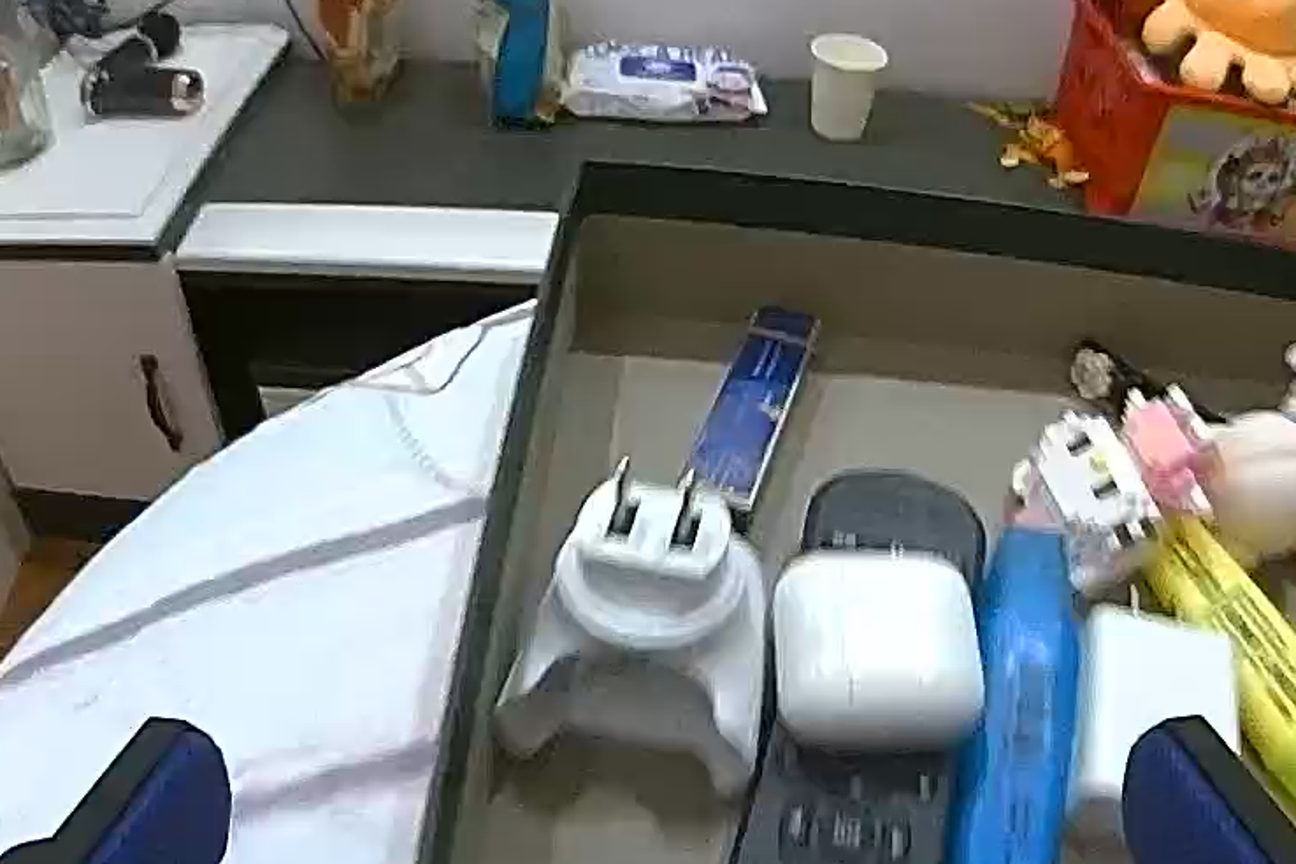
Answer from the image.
1. With sorted(objs, key=lambda o: o.x), would the white striped cloth seen at (x=202, y=631) appear after or before a detection at the image's centre column?
before
2. Is the red toy crate seen at (x=1228, y=146) closest to the left or right edge of the photo?
right
3. Where would you grab the low dark-topped cabinet seen at (x=411, y=136), its right or left side, to pull it out toward the nearest side edge of the image?
left
